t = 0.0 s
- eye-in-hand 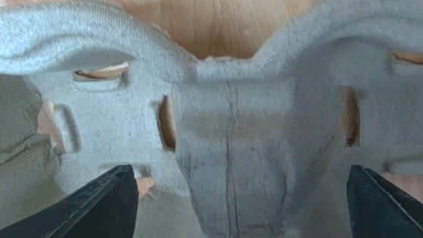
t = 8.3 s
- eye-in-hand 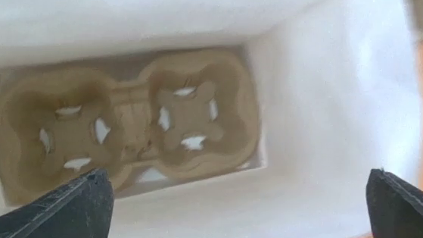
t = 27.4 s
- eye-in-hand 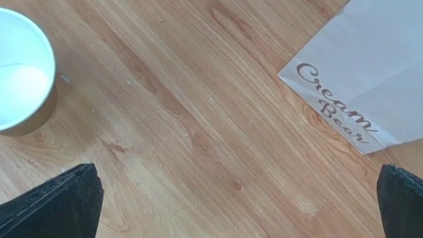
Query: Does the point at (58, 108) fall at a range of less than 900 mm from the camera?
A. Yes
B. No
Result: A
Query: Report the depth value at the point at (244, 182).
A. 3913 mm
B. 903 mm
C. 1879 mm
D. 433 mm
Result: D
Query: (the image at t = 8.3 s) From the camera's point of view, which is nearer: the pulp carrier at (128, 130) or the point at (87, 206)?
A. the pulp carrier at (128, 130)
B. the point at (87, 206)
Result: B
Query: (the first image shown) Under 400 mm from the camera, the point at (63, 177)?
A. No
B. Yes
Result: B
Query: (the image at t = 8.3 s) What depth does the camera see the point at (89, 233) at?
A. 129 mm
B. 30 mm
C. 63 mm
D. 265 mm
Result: A
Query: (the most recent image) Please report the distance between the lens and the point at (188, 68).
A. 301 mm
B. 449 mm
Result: B
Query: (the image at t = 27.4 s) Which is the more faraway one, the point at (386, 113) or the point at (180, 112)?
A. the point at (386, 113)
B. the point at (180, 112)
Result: B
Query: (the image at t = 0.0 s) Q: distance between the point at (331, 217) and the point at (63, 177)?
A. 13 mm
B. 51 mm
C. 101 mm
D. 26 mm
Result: C
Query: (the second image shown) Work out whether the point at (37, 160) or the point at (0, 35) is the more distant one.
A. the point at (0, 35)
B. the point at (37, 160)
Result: B
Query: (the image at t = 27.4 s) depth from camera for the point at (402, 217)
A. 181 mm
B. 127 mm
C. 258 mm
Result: B
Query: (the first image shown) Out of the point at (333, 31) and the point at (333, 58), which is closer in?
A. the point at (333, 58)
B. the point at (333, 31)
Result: B
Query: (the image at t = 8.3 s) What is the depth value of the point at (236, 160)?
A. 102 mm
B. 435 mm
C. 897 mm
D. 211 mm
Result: B
